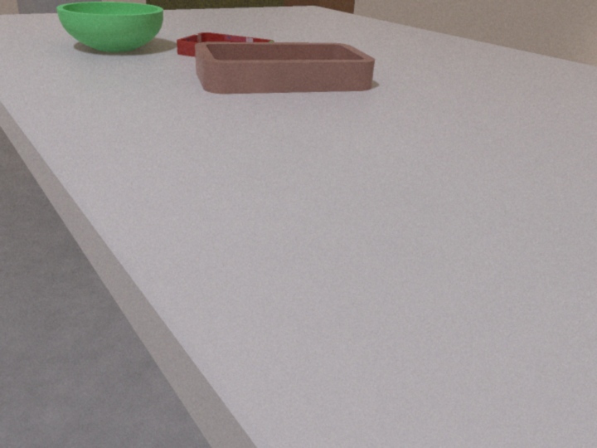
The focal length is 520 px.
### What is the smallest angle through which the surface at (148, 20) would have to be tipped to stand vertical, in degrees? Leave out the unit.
5

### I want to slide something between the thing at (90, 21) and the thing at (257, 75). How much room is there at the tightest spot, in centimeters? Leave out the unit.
6.9

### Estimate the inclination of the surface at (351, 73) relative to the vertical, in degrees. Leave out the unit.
0

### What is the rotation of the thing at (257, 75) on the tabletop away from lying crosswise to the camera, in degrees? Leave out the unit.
16

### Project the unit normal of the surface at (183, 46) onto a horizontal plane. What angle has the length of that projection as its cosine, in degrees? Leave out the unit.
1

